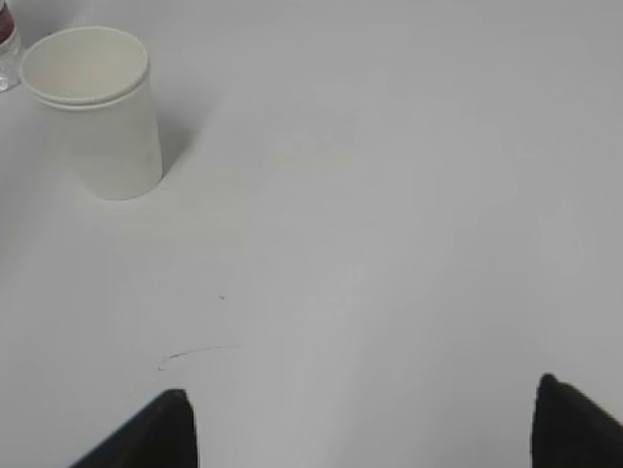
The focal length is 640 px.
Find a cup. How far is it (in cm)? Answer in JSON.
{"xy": [98, 111], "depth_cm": 37.4}
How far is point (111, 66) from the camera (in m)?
0.415
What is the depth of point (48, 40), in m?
0.397
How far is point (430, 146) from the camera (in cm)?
49.3
